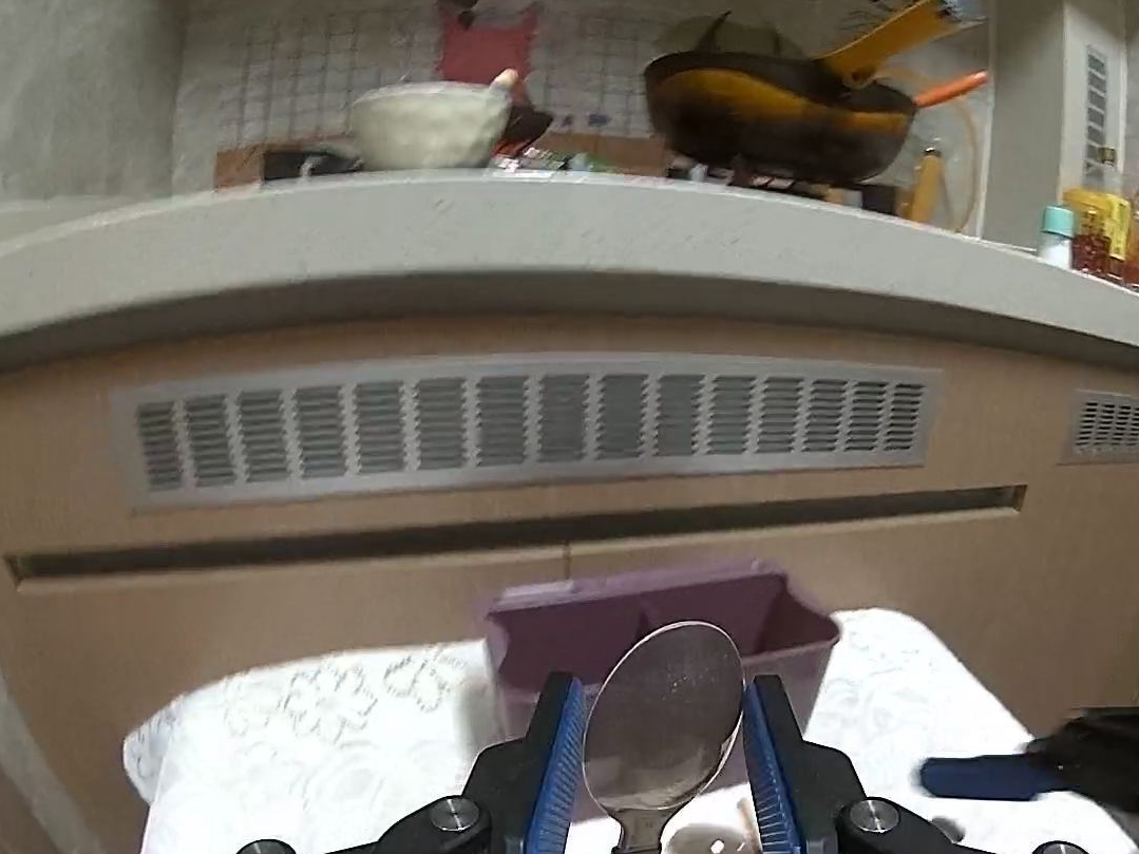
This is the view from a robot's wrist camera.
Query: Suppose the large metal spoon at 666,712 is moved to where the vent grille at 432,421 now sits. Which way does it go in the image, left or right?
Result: left
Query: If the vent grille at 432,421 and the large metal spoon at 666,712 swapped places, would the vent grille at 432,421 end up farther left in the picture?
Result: no
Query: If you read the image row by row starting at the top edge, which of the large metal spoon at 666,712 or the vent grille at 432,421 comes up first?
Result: the vent grille
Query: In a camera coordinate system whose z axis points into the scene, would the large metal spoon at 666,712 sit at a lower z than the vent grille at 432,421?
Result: yes
